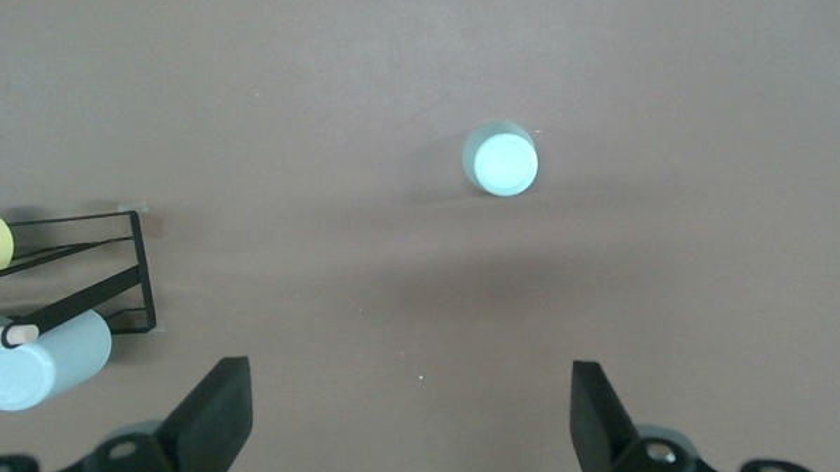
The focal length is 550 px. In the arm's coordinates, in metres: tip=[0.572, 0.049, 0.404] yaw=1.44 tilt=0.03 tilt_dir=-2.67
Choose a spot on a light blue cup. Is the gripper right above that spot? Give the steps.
Light blue cup: at (45, 367)
Spot straight below the gripper: (446, 199)
Gap right in the picture ~ -0.317 m
Gap up in the picture ~ -0.111 m
Picture right, in the arm's axes = (cos(yaw), sin(yaw)) = (cos(1.44), sin(1.44)) = (0.130, 0.991)
Picture up, in the arm's axes = (-sin(yaw), cos(yaw)) = (-0.991, 0.130)
Move = gap right * picture right + gap up * picture up = -0.317 * (0.130, 0.991) + (-0.111) * (-0.991, 0.130) = (0.069, -0.329) m
New position = tip + move = (0.572, 0.049) + (0.069, -0.329) = (0.641, -0.280) m
Length of the move = sqrt(0.069**2 + (-0.329)**2) = 0.336 m
Lined up (within 0.02 m)? 0.336 >= 0.02, so no
